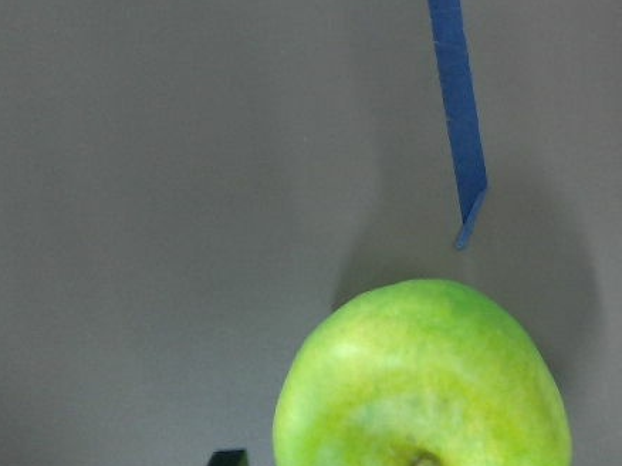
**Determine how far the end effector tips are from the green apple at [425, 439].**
I estimate 0.007 m.

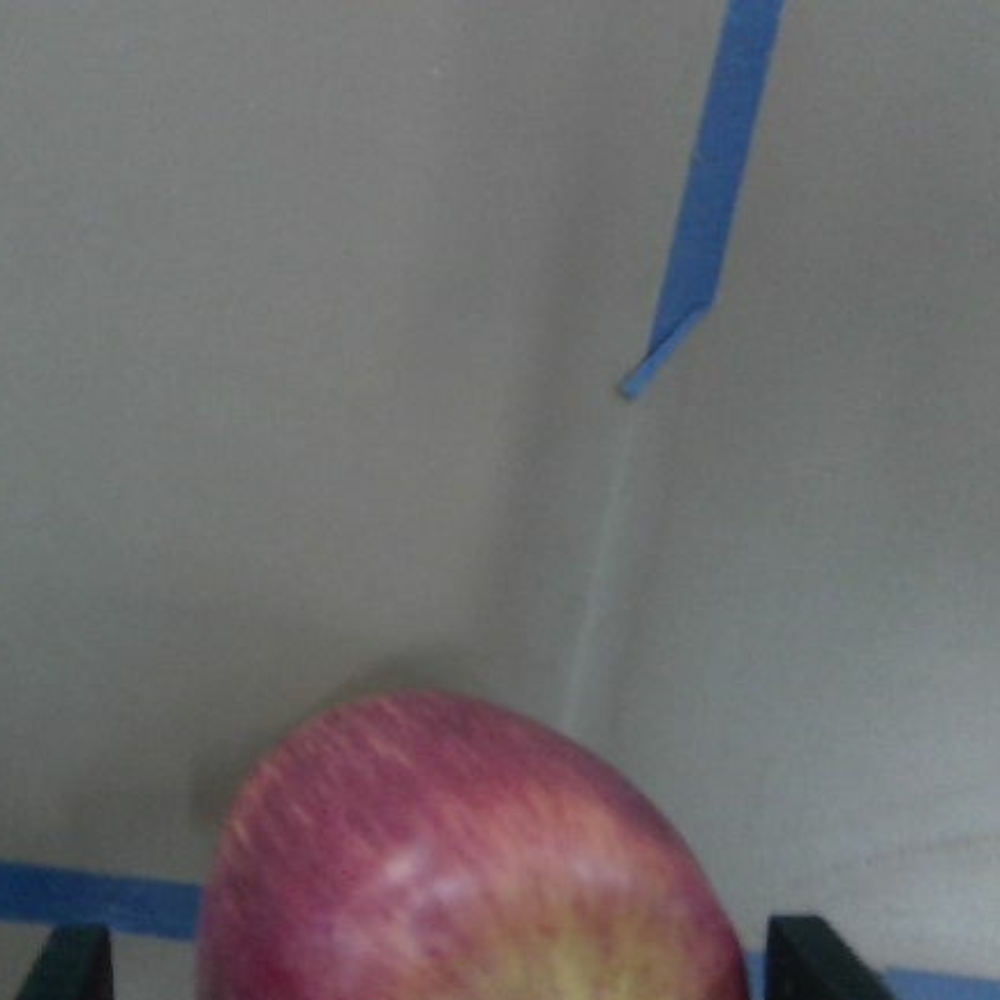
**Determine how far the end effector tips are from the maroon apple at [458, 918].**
I estimate 0.032 m.

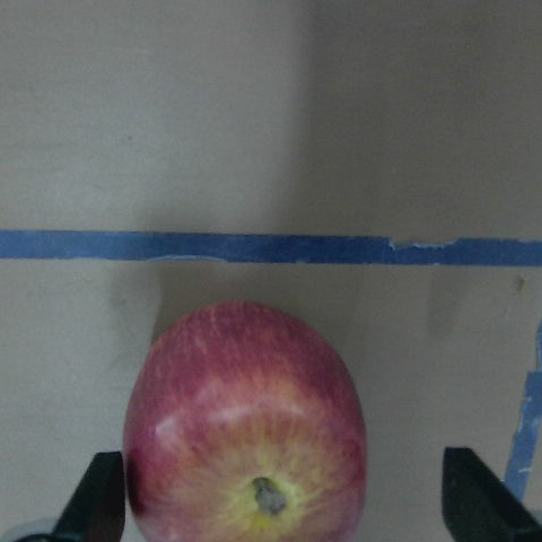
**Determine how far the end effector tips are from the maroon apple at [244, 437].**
I estimate 0.035 m.

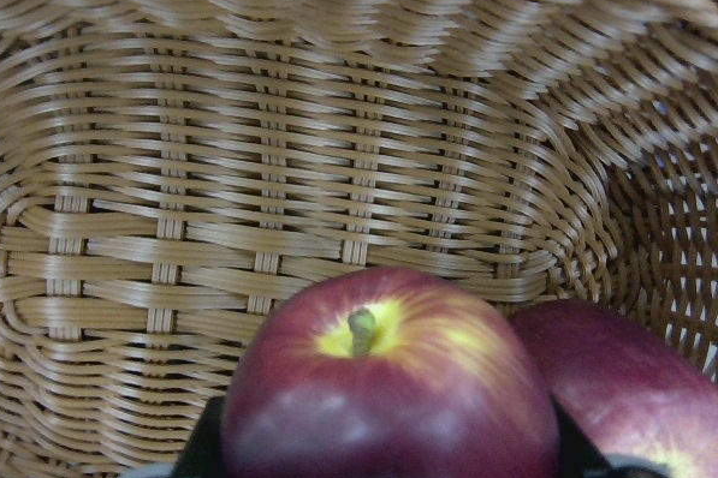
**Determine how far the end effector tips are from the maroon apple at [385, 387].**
I estimate 0.054 m.

